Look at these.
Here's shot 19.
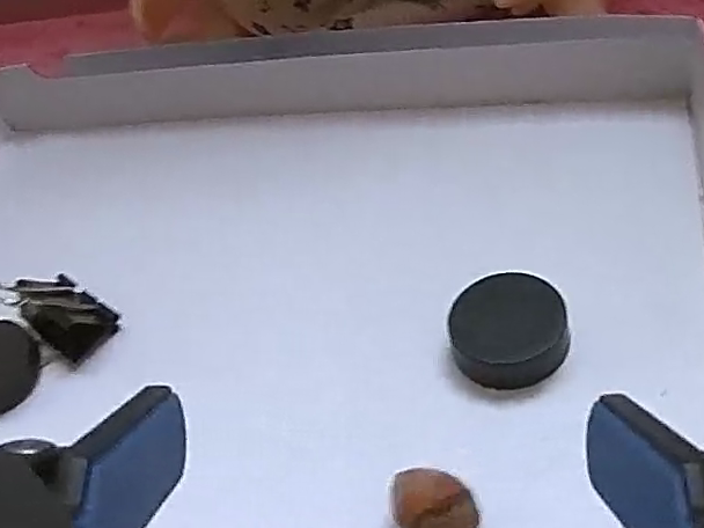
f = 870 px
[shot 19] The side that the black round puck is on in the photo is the right.
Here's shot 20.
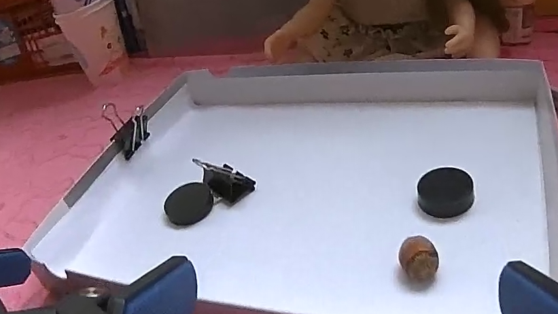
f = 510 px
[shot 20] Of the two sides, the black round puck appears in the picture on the right.
